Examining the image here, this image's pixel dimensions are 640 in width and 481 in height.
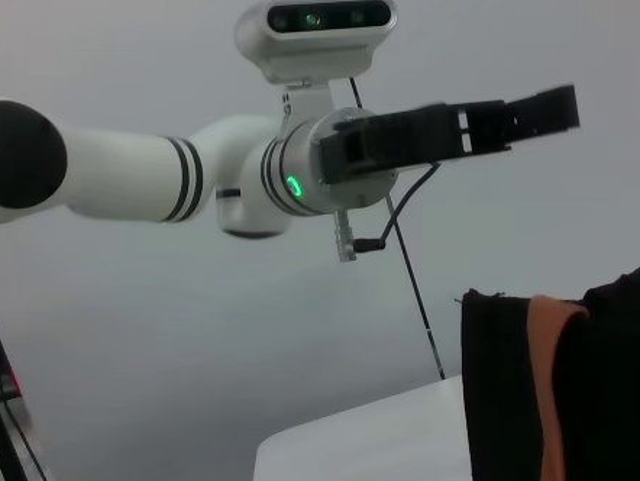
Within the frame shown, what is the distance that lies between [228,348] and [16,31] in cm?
34.4

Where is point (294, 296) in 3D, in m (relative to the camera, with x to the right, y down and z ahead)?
(-0.024, 0.053, 0.836)

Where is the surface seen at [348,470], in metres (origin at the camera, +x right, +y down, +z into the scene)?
(0.023, 0.188, 0.720)

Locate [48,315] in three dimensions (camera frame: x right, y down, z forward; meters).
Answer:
(-0.255, 0.070, 0.836)

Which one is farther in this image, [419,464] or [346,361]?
[346,361]

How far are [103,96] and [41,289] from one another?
7.50 inches

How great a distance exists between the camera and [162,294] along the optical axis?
2.736 ft

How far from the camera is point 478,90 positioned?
2.619 feet

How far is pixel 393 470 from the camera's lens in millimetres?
695

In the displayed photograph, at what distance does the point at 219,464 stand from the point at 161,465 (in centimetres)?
5.6

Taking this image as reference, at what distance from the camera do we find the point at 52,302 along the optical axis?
833mm

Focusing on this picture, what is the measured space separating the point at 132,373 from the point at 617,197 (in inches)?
19.26

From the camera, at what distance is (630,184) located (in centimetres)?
82.0

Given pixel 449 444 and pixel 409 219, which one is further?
pixel 409 219

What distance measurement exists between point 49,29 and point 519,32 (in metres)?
0.418

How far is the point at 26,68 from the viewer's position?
2.584 feet

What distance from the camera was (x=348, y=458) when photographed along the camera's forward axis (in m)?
0.739

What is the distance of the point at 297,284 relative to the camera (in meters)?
0.834

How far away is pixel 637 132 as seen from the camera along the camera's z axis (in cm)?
80.9

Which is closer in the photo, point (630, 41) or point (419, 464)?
point (419, 464)

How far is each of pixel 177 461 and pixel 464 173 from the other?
1.291 feet
